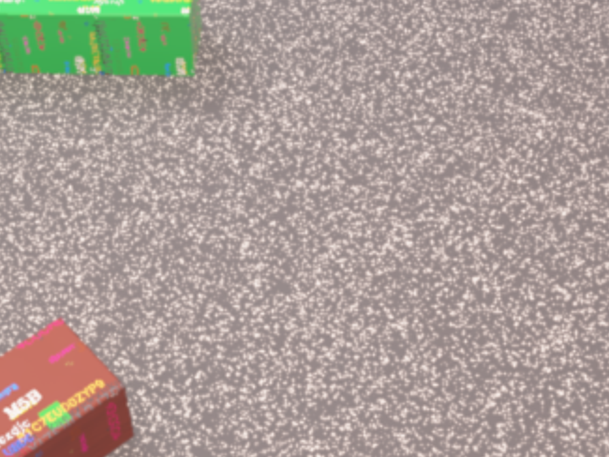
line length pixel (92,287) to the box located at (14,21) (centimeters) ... 16
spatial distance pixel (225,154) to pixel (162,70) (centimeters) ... 7
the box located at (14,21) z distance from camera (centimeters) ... 64
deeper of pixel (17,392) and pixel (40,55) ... pixel (40,55)
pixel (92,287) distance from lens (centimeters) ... 57
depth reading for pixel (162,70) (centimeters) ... 66
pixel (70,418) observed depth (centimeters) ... 48
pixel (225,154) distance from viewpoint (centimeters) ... 63
